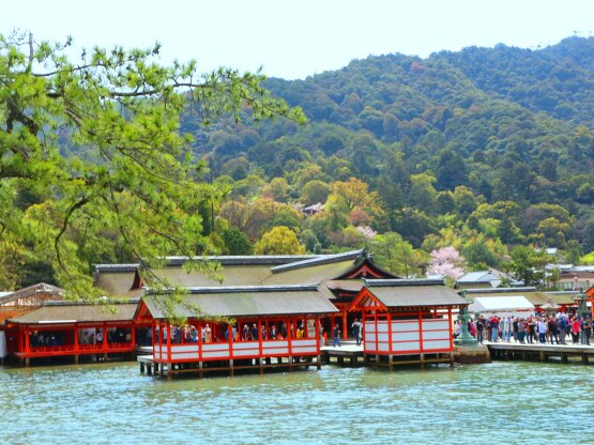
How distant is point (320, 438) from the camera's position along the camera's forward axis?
22433mm

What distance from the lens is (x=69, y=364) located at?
48.2m

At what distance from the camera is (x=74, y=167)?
14231 mm

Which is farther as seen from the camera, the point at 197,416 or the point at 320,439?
the point at 197,416

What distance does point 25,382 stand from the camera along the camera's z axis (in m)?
38.4

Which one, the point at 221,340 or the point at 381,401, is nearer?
the point at 381,401

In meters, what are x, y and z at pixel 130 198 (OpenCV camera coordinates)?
(-2.62, -0.38, 15.17)

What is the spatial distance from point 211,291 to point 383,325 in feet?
23.1

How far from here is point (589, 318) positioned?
41.5 meters

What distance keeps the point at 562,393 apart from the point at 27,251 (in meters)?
17.7

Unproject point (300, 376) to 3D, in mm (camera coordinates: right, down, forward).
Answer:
(123, 5898, 37001)

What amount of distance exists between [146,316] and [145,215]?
2615 centimetres

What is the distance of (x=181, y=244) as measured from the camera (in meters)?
15.7

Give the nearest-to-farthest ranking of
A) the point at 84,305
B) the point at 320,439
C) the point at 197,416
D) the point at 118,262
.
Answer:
the point at 320,439
the point at 197,416
the point at 84,305
the point at 118,262

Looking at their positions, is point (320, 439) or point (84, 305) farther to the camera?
point (84, 305)

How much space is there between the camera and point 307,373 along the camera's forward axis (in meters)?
37.9

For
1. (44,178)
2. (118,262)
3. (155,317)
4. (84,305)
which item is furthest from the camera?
(118,262)

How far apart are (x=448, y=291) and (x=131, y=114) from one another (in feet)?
85.2

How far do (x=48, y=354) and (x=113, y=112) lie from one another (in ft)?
116

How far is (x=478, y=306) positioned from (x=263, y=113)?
44.2m

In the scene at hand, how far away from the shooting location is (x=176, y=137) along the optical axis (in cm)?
1464

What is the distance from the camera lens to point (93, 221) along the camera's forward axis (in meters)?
15.8

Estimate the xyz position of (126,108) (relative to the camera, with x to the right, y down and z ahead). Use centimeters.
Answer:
(-269, -181, 1529)
